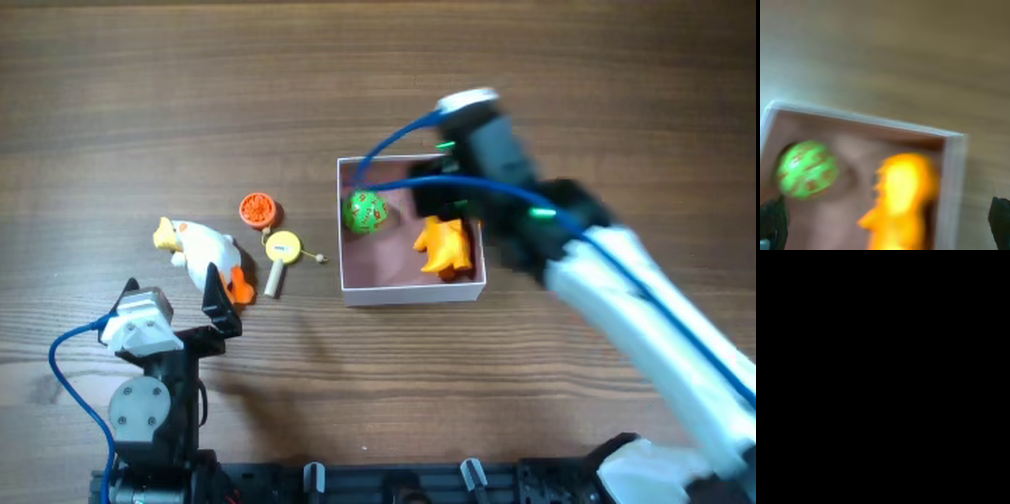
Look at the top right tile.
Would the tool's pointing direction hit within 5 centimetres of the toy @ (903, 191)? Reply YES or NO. NO
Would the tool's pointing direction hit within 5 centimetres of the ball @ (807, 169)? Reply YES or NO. NO
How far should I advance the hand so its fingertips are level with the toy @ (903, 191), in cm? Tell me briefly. Still 10.8 centimetres.
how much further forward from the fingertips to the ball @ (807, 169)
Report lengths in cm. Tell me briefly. Around 12.6 centimetres forward.
